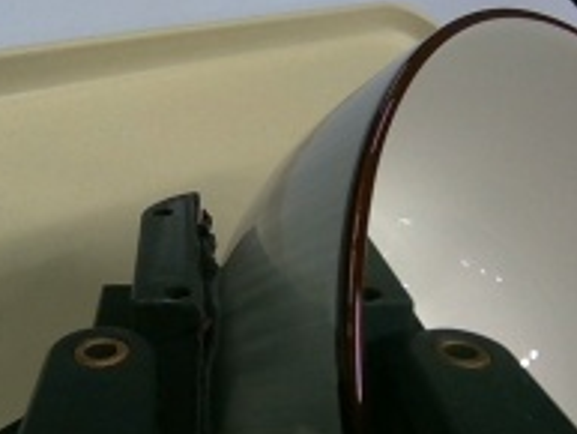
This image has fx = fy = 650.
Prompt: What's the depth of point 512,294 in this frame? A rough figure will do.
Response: approx. 0.19 m

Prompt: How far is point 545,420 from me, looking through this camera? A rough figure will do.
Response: approx. 0.07 m

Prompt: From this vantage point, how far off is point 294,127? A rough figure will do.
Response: approx. 0.24 m

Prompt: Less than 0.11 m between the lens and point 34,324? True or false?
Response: false

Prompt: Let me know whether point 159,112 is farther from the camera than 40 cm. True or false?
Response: false

